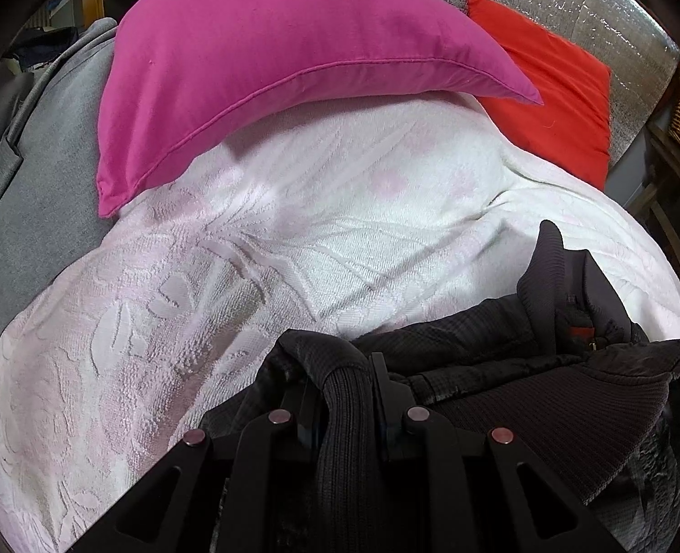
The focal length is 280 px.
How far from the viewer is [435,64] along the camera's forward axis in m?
0.148

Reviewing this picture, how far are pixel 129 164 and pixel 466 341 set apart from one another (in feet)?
0.655

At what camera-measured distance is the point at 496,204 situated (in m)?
0.249

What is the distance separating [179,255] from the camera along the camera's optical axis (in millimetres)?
188

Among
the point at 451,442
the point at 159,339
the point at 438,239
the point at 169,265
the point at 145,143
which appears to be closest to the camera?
the point at 451,442

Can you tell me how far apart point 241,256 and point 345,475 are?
0.543 ft

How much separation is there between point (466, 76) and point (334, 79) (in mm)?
117

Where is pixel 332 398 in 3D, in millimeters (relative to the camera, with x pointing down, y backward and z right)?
(40, -84, -2)

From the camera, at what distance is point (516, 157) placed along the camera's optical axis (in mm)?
291

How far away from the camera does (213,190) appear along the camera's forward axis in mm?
224

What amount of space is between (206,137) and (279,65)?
0.054 m

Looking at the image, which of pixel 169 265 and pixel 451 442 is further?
pixel 169 265

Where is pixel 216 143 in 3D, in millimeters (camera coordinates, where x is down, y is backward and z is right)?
(-76, -134, -70)

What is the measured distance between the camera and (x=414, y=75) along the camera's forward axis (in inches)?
6.27

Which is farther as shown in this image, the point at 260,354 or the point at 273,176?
the point at 273,176

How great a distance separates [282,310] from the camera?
167 millimetres

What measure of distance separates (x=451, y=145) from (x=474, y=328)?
0.610ft

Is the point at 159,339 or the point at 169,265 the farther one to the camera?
the point at 169,265

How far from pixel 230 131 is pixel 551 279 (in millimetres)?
228

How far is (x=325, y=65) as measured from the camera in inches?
4.79

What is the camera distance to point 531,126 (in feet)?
1.195

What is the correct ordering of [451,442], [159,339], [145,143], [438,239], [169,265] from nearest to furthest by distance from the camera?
[451,442], [145,143], [159,339], [169,265], [438,239]

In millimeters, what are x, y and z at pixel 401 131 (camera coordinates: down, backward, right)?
(-134, -227, 57)
